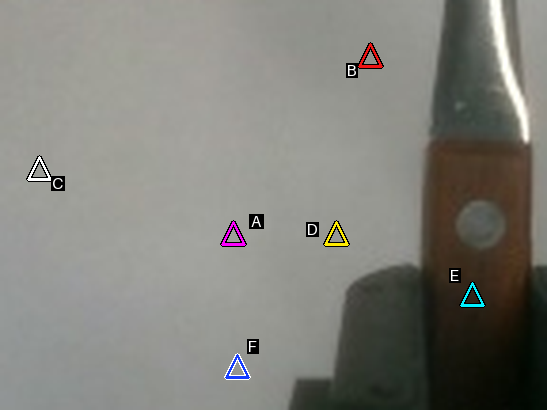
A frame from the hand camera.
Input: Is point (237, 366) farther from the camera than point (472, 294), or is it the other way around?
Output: Point (237, 366).
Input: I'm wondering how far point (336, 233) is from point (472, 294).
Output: Roughly 9.3 cm.
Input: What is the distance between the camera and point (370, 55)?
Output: Roughly 18.6 cm.
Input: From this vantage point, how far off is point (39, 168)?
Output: Roughly 19.1 cm.
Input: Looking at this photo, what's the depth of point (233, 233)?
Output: Roughly 18.0 cm.
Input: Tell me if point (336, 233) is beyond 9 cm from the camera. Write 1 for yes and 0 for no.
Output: 1
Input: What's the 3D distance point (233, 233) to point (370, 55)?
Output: Roughly 5.0 cm.
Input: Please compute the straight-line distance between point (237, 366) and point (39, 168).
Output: Roughly 6.2 cm.
